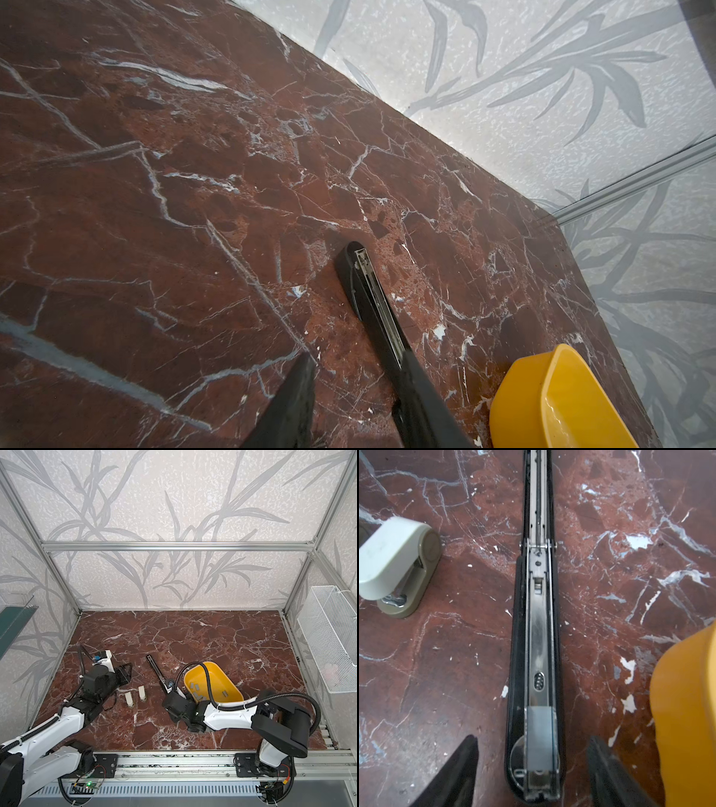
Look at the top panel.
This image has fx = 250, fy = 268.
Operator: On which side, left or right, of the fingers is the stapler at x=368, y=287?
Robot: right
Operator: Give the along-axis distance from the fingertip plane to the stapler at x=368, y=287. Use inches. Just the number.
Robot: 4.7
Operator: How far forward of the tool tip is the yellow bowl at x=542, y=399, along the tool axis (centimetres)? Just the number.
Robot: 7.4
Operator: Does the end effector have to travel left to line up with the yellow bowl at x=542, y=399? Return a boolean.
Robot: False
